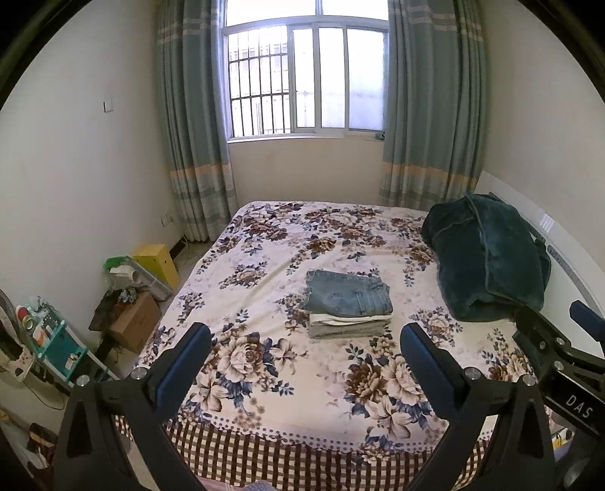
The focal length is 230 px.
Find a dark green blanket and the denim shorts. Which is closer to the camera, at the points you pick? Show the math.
Dark green blanket: at (494, 270), depth ≈ 70.6 cm
Denim shorts: at (335, 294), depth ≈ 83.9 cm
Comparison: 70.6 < 83.9
Closer: dark green blanket
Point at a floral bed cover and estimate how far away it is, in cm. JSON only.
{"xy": [284, 408], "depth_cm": 59.6}
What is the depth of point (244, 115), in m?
1.849
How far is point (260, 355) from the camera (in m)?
0.758
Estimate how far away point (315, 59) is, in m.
1.388
